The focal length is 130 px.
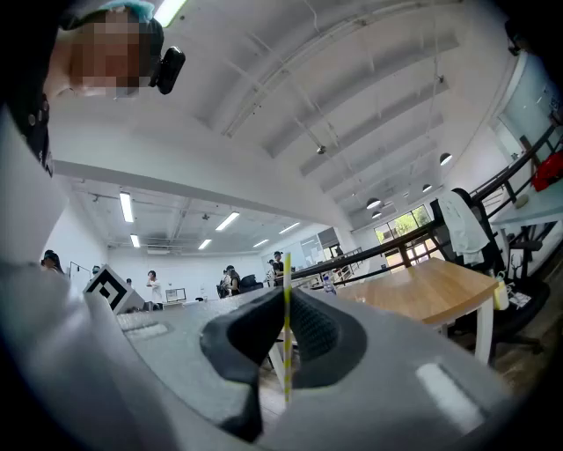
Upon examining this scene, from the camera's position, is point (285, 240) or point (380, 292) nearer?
point (380, 292)

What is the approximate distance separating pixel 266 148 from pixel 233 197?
72.25 inches

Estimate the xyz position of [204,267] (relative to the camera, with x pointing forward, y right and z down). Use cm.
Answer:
(545.7, -365.3, 203.4)

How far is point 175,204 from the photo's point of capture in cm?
325.1

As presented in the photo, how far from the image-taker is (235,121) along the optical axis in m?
1.85

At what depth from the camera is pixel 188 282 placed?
4743 mm

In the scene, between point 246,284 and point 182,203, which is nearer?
point 246,284

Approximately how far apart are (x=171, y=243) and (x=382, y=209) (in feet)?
33.40

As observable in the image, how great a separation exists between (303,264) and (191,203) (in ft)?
15.88

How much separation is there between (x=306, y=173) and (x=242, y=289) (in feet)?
11.96

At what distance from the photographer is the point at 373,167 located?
4.29m

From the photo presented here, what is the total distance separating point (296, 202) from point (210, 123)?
2.41 metres

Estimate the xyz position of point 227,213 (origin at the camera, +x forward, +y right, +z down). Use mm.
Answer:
(4729, -2098, -356)

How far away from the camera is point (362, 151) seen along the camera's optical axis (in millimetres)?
3685

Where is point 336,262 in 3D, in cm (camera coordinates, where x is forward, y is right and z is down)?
(135.9, 56.9, 43.1)

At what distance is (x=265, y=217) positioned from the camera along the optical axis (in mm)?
5281

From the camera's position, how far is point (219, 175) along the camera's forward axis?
5.635 ft

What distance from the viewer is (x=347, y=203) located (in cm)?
614.0

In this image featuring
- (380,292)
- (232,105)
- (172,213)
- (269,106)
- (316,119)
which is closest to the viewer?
(380,292)

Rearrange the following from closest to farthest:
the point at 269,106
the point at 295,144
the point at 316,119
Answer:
the point at 269,106
the point at 316,119
the point at 295,144

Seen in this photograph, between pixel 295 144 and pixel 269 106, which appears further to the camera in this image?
pixel 295 144

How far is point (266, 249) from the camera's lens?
6414 millimetres

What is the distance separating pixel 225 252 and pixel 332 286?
21.655 ft
